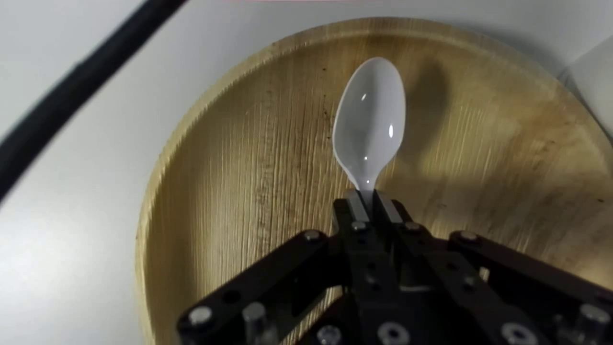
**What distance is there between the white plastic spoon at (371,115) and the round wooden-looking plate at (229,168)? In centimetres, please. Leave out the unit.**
8.8

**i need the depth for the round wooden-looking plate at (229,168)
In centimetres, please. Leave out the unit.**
19.6

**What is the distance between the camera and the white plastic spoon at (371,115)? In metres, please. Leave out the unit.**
0.168

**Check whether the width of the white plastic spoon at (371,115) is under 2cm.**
no

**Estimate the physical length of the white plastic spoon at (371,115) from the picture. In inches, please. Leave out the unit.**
2.5

